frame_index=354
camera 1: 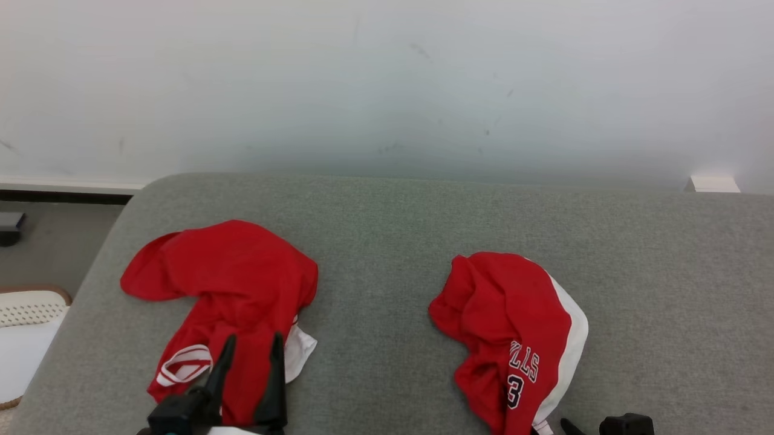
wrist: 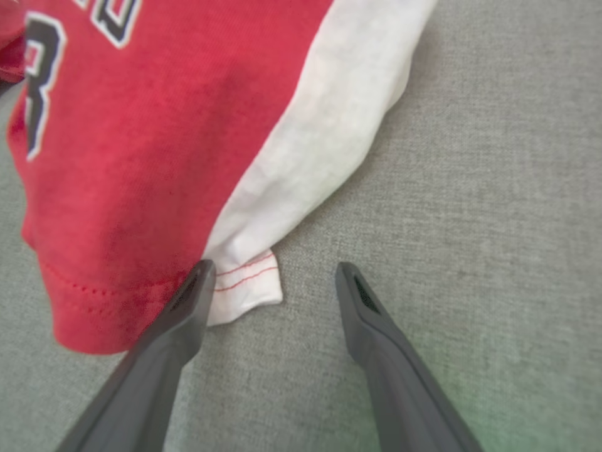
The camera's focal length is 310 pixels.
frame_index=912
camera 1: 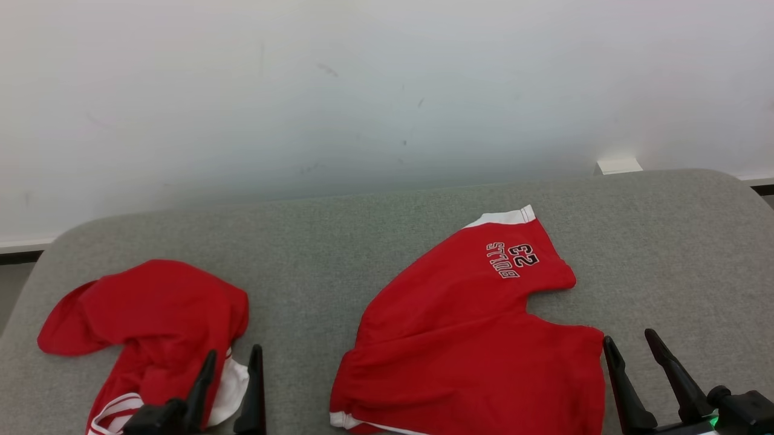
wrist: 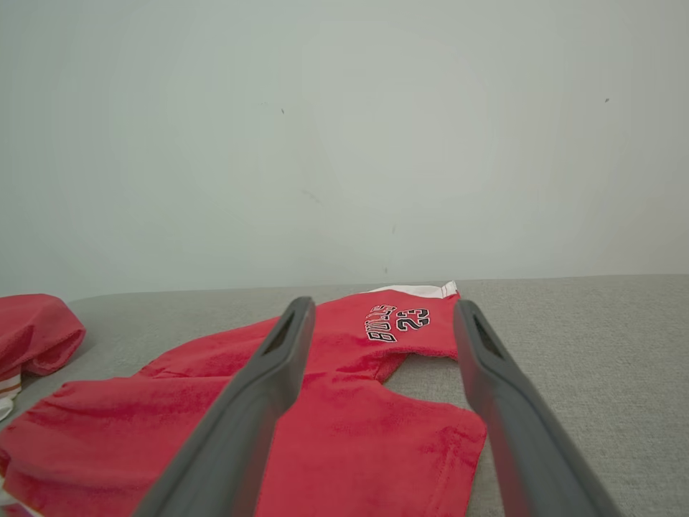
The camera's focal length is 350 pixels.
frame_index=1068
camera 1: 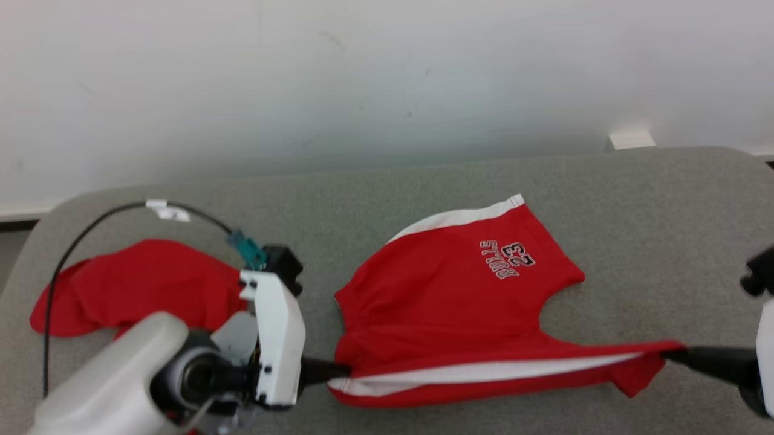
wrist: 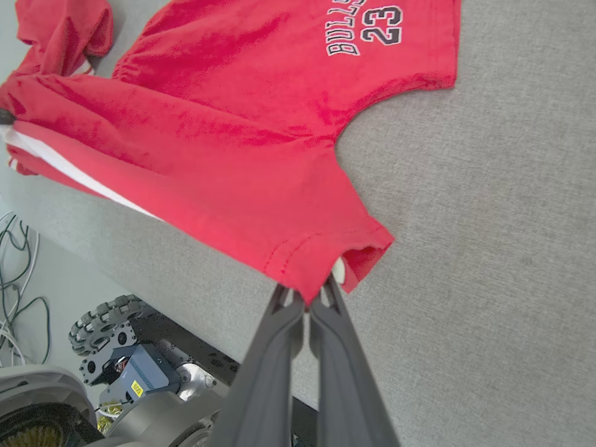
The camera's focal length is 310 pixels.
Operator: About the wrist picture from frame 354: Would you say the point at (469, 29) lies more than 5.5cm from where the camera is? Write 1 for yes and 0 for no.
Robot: 1
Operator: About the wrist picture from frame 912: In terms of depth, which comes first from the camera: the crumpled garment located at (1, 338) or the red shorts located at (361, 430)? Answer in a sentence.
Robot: For the crumpled garment located at (1, 338) versus the red shorts located at (361, 430), closer to the camera is the red shorts.
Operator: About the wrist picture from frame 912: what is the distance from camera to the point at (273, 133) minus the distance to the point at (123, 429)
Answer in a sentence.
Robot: The point at (273, 133) is more remote from the camera than the point at (123, 429) by 40.7cm.
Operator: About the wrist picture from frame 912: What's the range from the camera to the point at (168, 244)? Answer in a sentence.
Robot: The point at (168, 244) is at a depth of 80.0cm.
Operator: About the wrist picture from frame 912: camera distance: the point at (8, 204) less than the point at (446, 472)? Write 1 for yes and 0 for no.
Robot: 0
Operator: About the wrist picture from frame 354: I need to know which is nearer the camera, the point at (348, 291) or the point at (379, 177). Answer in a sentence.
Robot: Looking at the point at (348, 291) and the point at (379, 177), what sits nearer the lens is the point at (348, 291).
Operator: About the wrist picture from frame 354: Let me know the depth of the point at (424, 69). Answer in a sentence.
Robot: By my estimate, the point at (424, 69) is 13.0cm from the camera.
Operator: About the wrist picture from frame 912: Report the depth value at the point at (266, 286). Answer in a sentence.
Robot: Relative to the camera, the point at (266, 286) sits at a depth of 78.2cm.
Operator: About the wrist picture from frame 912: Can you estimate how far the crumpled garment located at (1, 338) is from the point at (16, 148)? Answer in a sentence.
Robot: The distance separating the point at (16, 148) and the crumpled garment located at (1, 338) is roughly 66.2cm.
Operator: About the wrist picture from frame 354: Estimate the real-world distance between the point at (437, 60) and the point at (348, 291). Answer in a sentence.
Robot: Between the point at (437, 60) and the point at (348, 291), the distance is 10.6cm.
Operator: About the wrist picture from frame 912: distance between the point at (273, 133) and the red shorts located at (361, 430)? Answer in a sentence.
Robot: The real-world distance between the point at (273, 133) and the red shorts located at (361, 430) is approximately 55.8cm.
